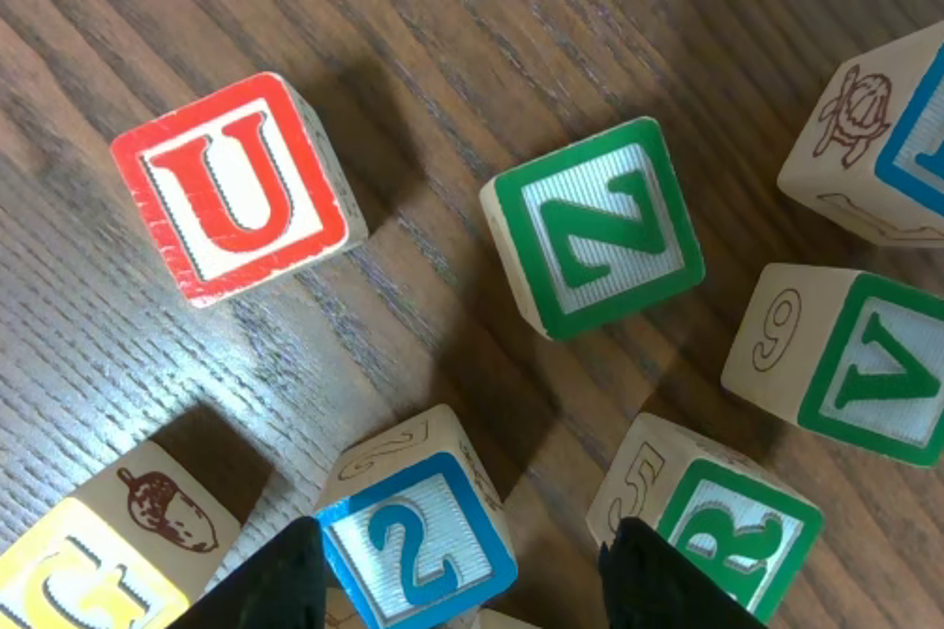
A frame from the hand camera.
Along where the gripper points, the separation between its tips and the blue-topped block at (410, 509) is 1.4 cm.
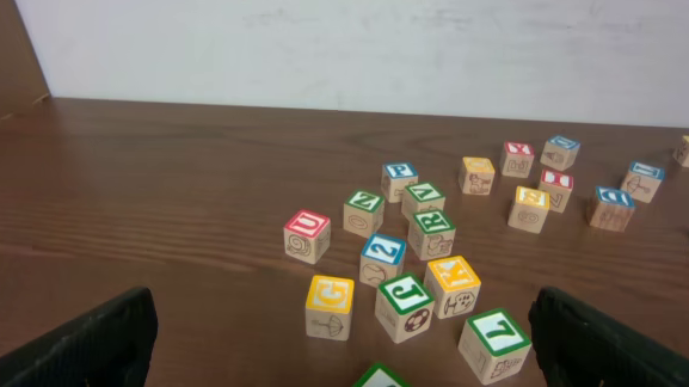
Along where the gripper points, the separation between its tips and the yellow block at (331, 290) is 13.4 cm.
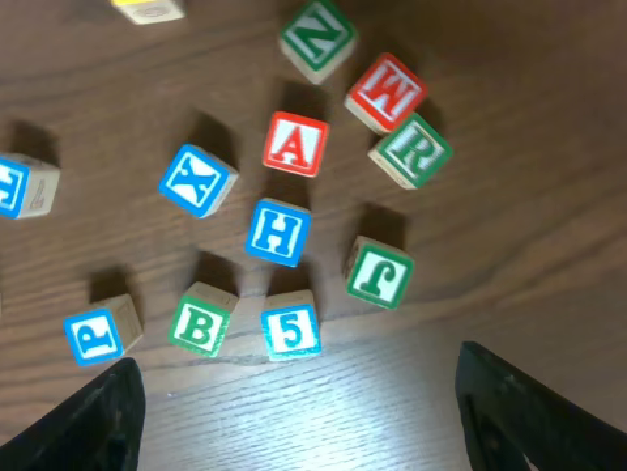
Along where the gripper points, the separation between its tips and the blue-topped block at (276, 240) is 13.6 cm.
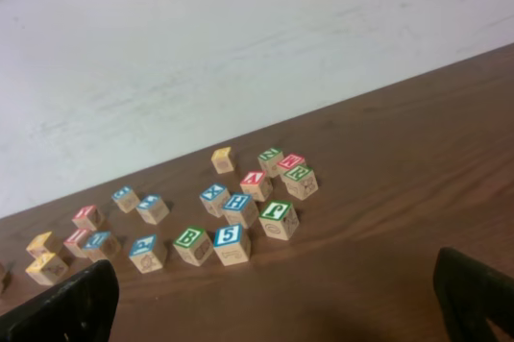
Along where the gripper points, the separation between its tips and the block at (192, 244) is 20.7 cm.
